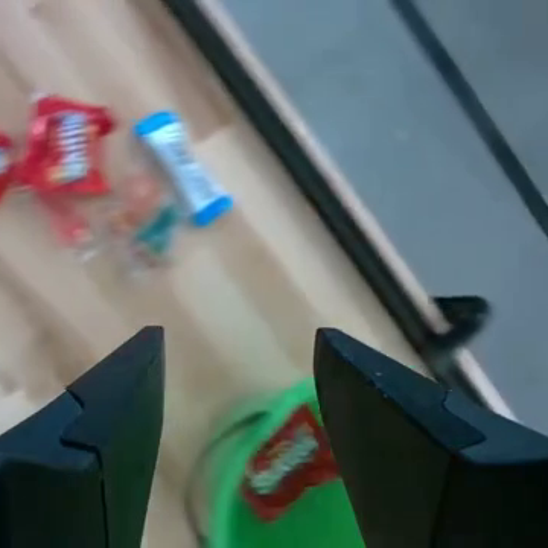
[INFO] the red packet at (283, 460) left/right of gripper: right
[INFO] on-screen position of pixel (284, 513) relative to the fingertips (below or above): below
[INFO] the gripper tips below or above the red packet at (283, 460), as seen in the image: above
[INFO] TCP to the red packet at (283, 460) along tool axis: 0.212 metres
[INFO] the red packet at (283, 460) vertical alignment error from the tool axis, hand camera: down 0.216 metres
